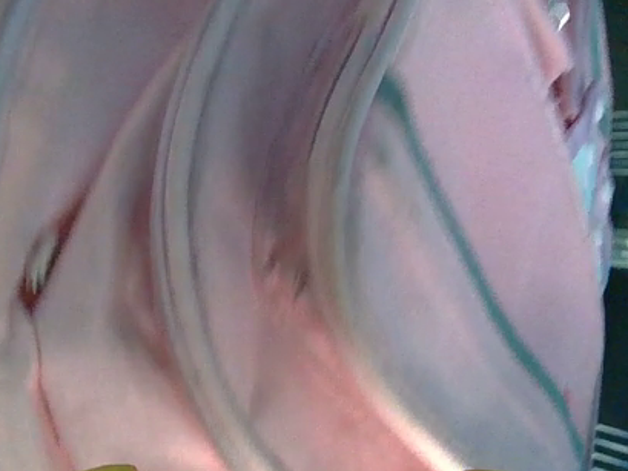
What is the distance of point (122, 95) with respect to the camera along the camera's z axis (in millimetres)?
152

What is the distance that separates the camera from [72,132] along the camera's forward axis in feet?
0.479

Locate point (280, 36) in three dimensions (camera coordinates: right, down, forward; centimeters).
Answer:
(-0.9, -4.9, 15.2)

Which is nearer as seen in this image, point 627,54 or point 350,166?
point 350,166

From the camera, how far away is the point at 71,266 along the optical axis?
0.458 feet

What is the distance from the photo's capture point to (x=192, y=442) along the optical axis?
13.8 cm

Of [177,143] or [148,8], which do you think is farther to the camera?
[148,8]

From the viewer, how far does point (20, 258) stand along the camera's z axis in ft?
0.457

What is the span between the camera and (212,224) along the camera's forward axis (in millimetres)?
138

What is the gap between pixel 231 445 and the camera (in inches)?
5.26

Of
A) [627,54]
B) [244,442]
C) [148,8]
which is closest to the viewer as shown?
[244,442]

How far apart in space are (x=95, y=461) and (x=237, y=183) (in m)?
0.075

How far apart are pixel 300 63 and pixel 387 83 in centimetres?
2.3

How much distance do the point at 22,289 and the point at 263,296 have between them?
5.8 centimetres

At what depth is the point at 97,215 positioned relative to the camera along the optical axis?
0.461 feet

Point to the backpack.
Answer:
(306, 237)

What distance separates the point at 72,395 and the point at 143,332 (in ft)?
0.078

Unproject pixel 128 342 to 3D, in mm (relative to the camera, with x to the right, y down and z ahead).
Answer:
(-44, 25, 138)
